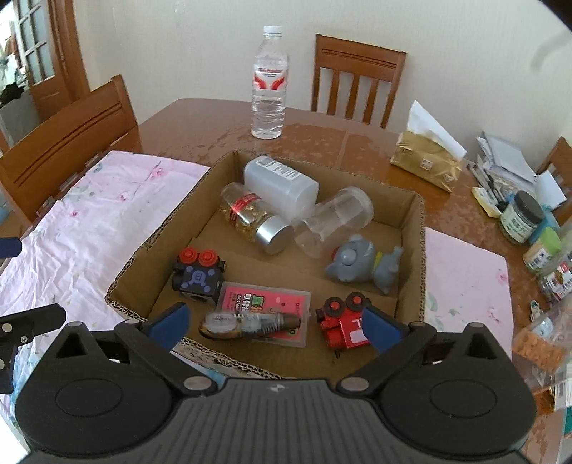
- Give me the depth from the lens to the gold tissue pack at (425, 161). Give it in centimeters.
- The camera is 39.9 centimeters from the gold tissue pack at (425, 161).
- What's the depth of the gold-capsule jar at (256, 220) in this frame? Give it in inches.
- About 10.9 inches.
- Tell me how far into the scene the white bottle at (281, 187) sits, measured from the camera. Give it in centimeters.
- Maybe 28.3 centimeters.
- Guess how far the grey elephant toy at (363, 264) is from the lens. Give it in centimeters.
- Roughly 24.9 centimeters.
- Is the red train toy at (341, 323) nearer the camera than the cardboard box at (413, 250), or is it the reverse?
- The red train toy.
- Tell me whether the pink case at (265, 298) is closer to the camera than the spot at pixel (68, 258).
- yes
